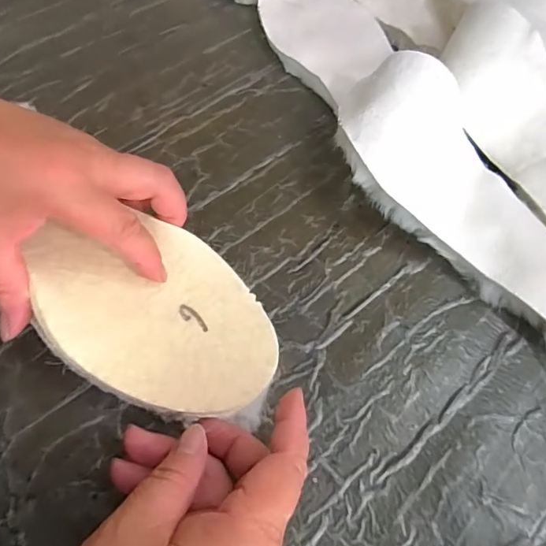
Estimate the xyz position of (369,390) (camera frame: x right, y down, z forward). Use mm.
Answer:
(55, 65, 270)

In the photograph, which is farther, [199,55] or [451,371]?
[199,55]

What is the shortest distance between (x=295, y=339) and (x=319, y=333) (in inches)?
0.58

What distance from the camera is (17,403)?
0.899 ft

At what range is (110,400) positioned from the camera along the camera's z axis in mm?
274

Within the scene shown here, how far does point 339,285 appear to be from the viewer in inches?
11.86

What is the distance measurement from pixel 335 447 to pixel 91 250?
0.177m

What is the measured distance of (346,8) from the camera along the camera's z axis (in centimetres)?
41.1

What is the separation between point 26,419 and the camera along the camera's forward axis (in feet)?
0.885

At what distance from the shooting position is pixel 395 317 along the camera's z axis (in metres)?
0.288

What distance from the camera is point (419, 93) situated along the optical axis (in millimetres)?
290

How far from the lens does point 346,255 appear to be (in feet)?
1.019

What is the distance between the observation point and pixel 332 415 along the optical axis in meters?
0.265

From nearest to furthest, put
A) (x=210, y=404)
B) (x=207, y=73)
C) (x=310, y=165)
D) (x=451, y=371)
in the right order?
(x=210, y=404) < (x=451, y=371) < (x=310, y=165) < (x=207, y=73)

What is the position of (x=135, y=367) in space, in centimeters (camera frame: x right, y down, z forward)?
(-6.9, 4.7, 25.4)

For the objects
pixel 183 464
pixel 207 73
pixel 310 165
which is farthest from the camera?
pixel 207 73

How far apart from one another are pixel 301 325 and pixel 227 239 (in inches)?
3.10

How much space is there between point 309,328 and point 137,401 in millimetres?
101

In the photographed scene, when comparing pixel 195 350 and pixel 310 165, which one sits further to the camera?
pixel 310 165

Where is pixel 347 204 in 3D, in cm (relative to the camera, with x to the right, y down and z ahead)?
(5.3, -4.9, 32.7)

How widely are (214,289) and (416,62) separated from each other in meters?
0.199

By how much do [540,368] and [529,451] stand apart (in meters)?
0.047

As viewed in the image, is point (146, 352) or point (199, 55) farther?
point (199, 55)
